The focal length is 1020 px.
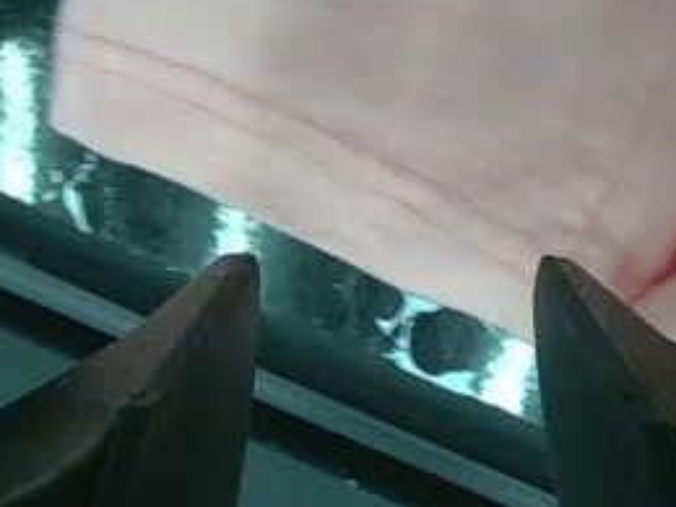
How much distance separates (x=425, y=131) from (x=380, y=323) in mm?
56

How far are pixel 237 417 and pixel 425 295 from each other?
2.64 inches

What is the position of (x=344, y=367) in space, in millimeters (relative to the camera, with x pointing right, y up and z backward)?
(2, -25, -234)

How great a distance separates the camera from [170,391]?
0.100 m

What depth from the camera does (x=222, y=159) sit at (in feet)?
0.631

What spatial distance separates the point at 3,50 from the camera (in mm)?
208

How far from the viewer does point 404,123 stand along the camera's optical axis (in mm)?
177

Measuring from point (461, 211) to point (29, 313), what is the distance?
0.425 ft

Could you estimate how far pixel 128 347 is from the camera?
11.1 centimetres

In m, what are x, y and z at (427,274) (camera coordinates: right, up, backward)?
(0.017, -0.004, -0.191)

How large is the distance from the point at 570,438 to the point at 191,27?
9.8 centimetres

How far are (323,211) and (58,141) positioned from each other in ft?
0.212

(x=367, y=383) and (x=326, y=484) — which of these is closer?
(x=367, y=383)

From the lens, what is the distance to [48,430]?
0.291 feet

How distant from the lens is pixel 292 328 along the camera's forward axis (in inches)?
9.11

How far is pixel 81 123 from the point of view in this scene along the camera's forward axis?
19.7 cm

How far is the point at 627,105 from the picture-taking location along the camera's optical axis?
0.163 meters

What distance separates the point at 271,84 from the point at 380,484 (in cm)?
11.4

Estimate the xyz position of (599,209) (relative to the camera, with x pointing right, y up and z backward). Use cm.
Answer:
(4.5, 0.8, -17.2)
